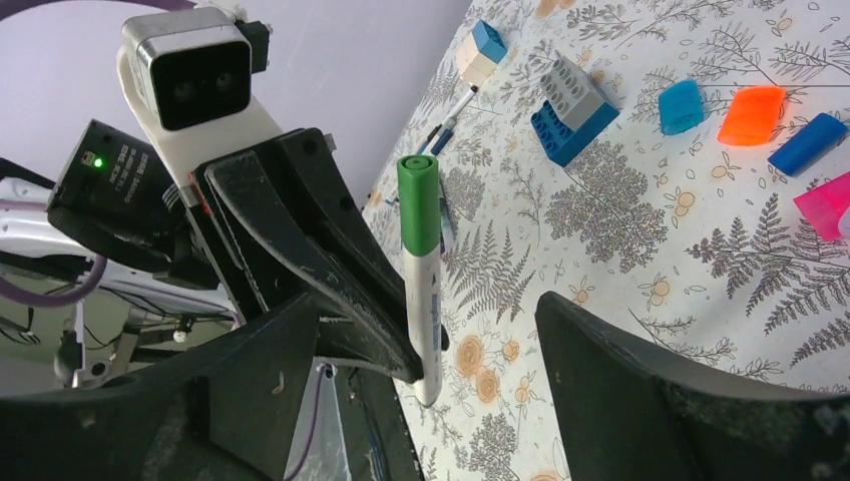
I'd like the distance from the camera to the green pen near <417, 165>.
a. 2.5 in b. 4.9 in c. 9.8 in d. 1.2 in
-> b
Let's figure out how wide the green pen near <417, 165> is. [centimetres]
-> 1.2 cm.
